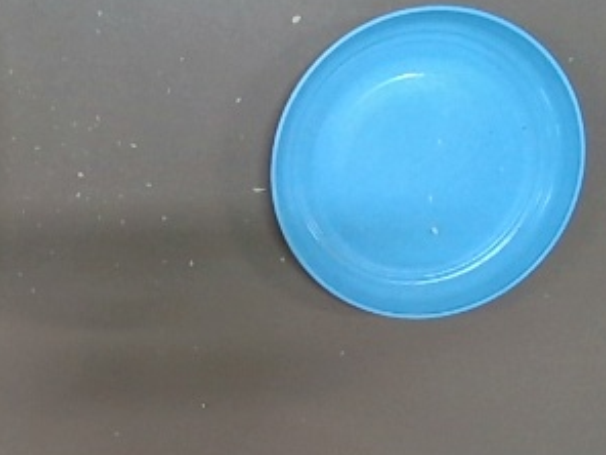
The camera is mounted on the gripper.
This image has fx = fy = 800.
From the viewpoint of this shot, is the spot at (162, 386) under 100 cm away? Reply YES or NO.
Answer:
YES
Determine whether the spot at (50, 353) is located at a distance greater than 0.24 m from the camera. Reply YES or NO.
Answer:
YES
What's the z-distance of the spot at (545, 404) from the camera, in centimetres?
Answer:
It's roughly 59.4 cm from the lens.
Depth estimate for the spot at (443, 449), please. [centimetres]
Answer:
I'd estimate 59.3 cm.
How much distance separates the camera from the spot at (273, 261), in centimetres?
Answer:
About 54.6 cm.
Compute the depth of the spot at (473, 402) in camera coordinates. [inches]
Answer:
23.1 in from the camera.
